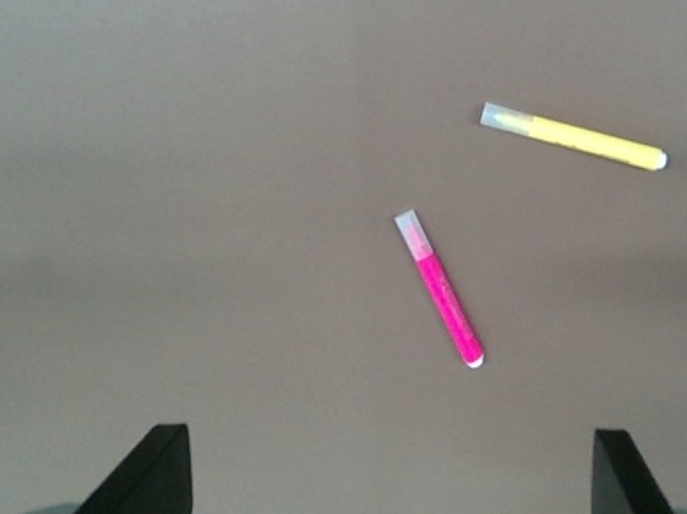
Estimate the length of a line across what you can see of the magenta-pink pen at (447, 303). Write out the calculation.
Actual size: about 13.4 cm
Opposite edges: (402, 213), (479, 366)
Apparent size = sqrt((479 - 402)^2 + (366 - 213)^2) = 171 px
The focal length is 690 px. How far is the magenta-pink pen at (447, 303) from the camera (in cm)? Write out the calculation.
Distance = focal length * actual size / apparent size = 690 * 13.4 / 171 = 54.1 cm
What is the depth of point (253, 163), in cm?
50.3
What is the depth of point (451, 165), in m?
0.494
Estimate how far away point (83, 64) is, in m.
0.491
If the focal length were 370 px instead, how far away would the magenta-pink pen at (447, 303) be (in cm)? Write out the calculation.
Distance = focal length * actual size / apparent size = 370 * 13.4 / 171 = 29.0 cm
